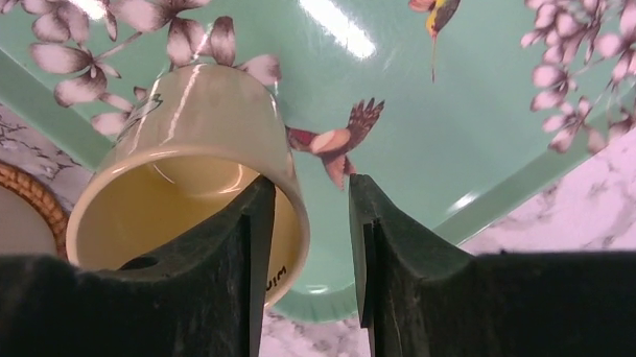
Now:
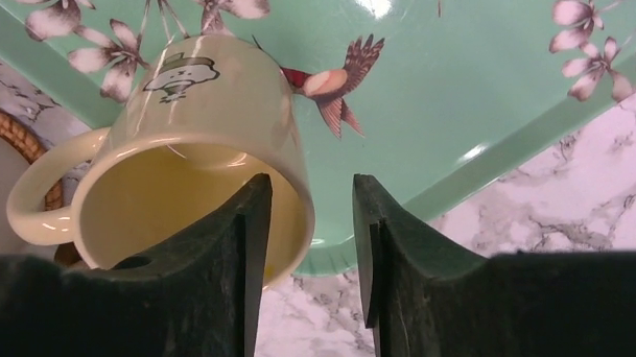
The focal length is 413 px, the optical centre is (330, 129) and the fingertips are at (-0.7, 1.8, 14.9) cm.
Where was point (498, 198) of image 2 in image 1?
[489, 243]
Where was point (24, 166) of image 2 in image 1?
[41, 222]
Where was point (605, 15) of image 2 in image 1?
[577, 78]
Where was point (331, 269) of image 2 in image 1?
[332, 316]
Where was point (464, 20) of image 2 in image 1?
[455, 84]
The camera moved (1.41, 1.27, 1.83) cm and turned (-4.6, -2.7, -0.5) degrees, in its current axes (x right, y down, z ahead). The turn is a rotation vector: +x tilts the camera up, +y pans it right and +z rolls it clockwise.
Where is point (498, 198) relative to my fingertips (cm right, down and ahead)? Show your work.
In image 1: (489, 243)
Lens distortion: small
Without the rotation = (489, 243) rotated by (4.6, 2.7, 0.5) degrees = (508, 211)
Parallax in y = 211 − 198 = 13 px
Pixels from centre = 211 − 129 = 82 px
Depth = (focal length × move down − pixels from centre × move ahead) / parallax = (413 × 1.27 − 82 × 1.83) / 13 = (524.51 − 150.06) / 13 = 374.45 / 13 = 28.8 cm
Right of the camera = (x − centre x) × depth / focal length = (498 − 330) × 28.8 / 413 = 11.7 cm
Down from the camera = (y − centre y) × depth / focal length = (198 − 129) × 28.8 / 413 = 4.8 cm
From the fingertips = (right, down, depth) − fingertips = (11.7, 4.8, 28.8) − (-0.7, 1.8, 14.9) = (12.4, 3.0, 13.9) cm
Between the fingers? no
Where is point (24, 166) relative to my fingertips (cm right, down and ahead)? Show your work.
In image 1: (41, 222)
Lens distortion: small
Without the rotation = (41, 222) rotated by (4.6, 2.7, 0.5) degrees = (72, 183)
Parallax in x = 72 − 24 = 48 px
Pixels from centre = 72 − 330 = -258 px
Depth = (focal length × move right − pixels from centre × move ahead) / parallax = (413 × 1.41 − (-258) × 1.83) / 48 = (582.33 − (-472.14)) / 48 = 1054.47 / 48 = 22.0 cm
Right of the camera ≈ -16.6 cm
Down from the camera ≈ 2.0 cm
From the fingertips = (right, down, depth) − fingertips = (-16.6, 2.0, 22.0) − (-0.7, 1.8, 14.9) = (-15.9, 0.2, 7.1) cm
Between the fingers? no
